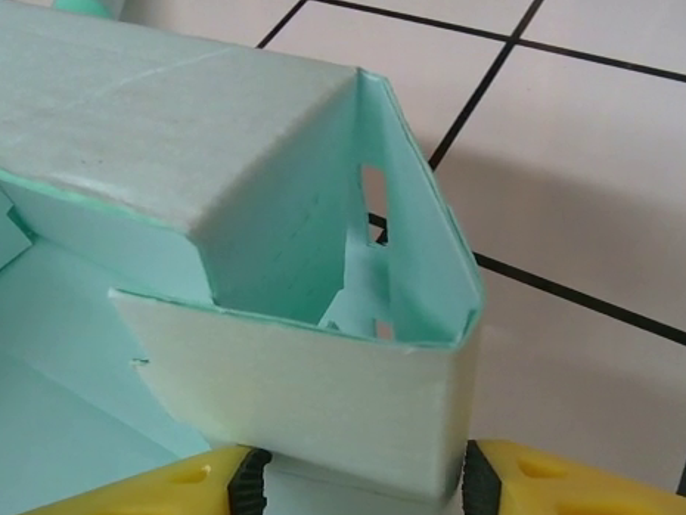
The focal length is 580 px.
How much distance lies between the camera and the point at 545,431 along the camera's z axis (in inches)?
5.74

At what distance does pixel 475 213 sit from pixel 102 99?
129 millimetres

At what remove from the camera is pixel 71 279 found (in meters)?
0.199

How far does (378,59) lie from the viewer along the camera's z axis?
0.775ft

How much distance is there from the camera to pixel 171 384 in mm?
84

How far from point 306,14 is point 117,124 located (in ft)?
0.674

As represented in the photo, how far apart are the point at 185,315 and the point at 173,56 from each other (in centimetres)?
4.5

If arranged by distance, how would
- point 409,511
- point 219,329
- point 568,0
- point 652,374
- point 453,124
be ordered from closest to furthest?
point 219,329
point 409,511
point 652,374
point 453,124
point 568,0

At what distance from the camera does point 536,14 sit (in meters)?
0.236

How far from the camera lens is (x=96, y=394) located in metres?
0.174

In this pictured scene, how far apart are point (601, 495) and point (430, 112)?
0.167 meters

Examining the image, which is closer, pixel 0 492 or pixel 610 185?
pixel 0 492

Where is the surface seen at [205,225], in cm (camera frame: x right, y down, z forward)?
(-1.6, -0.4, 6.8)

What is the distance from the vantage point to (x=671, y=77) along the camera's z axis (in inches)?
8.05

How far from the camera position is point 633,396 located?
0.482ft

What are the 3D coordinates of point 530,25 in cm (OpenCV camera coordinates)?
(7.5, -9.3, 23.2)

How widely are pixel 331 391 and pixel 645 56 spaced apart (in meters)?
0.200

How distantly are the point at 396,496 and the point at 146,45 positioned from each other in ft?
0.275

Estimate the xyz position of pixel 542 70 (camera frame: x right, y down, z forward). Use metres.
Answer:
(0.075, -0.070, 0.217)

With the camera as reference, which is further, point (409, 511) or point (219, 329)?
point (409, 511)

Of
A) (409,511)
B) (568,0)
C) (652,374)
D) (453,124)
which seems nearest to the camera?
(409,511)

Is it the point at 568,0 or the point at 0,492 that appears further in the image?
the point at 568,0

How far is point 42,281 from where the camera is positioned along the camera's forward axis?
20.1cm
